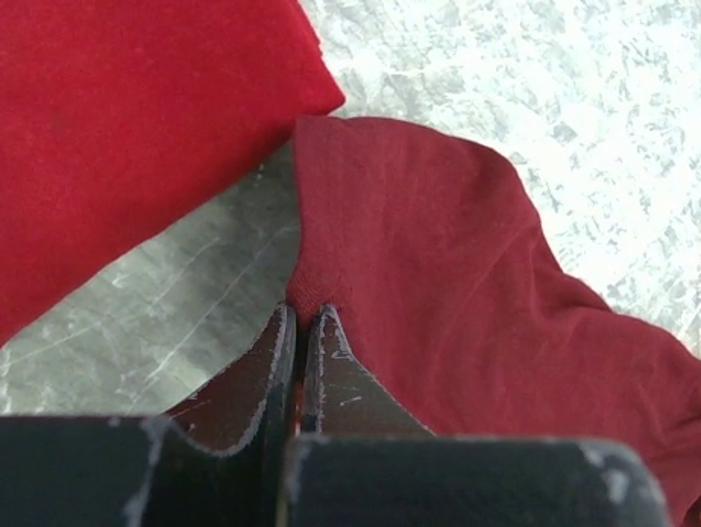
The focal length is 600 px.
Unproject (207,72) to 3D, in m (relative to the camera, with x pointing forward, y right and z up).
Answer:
(0.225, -0.055, 0.074)

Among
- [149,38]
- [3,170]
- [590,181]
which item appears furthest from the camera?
[590,181]

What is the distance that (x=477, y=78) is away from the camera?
0.320 meters

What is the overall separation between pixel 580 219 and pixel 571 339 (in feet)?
0.255

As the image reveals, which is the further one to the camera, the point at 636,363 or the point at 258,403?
the point at 636,363

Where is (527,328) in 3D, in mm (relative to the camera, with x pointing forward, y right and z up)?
(357, 105, -39)

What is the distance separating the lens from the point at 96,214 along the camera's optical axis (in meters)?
0.212

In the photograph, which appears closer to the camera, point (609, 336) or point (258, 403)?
point (258, 403)

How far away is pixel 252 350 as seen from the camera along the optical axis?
0.111m

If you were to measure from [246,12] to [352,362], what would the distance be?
6.87 inches

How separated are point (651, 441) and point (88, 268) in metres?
0.449

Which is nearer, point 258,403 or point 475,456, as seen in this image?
point 475,456

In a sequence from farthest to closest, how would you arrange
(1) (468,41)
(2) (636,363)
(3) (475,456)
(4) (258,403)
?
(2) (636,363)
(1) (468,41)
(4) (258,403)
(3) (475,456)

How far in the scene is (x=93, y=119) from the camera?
0.204 metres

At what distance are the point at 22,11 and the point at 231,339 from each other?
160mm

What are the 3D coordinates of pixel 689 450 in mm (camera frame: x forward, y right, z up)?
(496, 278, -153)

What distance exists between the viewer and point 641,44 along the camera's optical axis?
381mm

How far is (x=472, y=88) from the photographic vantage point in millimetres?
320

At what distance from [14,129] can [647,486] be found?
210mm

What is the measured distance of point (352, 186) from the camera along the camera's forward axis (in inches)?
10.39

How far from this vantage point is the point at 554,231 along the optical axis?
0.380 m

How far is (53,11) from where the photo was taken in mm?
192

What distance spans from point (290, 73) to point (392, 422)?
0.634 ft
